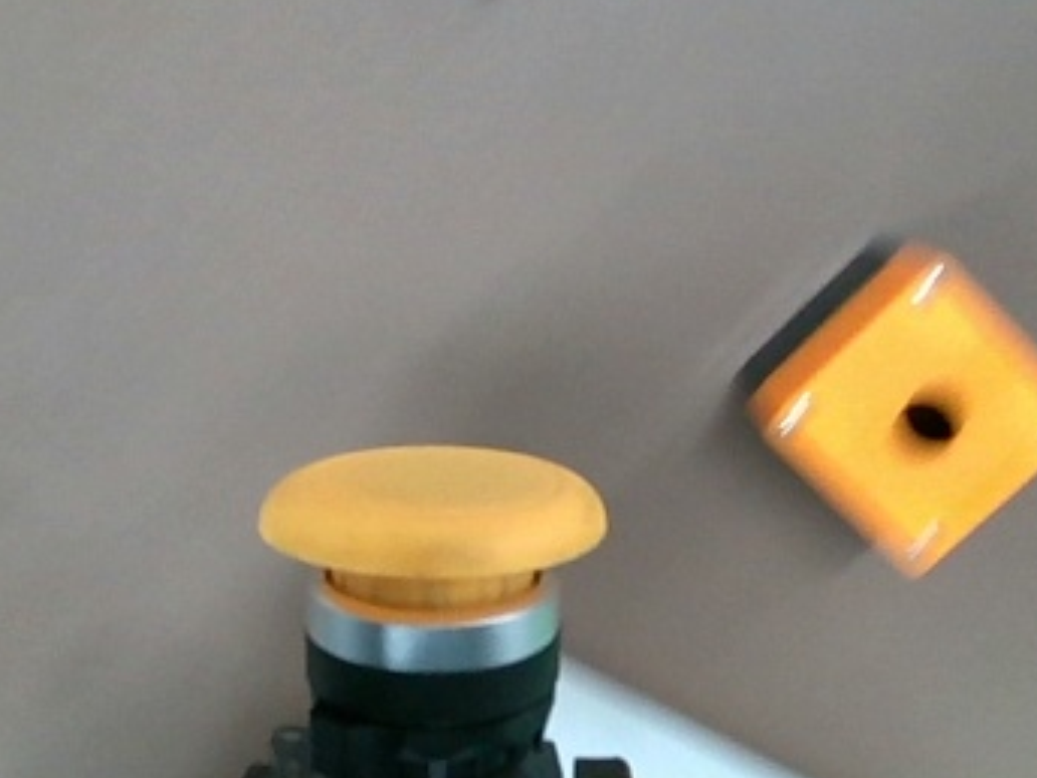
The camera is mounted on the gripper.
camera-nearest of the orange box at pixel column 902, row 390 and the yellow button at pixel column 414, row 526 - the yellow button
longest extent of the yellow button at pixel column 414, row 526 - 4cm
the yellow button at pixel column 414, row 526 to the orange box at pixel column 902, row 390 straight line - 28cm
